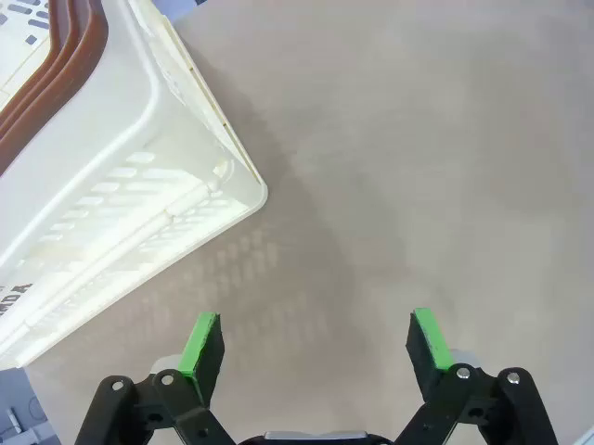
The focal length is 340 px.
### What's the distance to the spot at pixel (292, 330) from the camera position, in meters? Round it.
0.25 meters

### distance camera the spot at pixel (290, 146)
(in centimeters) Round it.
27 centimeters

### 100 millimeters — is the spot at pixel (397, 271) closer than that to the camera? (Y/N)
N

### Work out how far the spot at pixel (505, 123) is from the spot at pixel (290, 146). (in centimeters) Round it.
19 centimeters

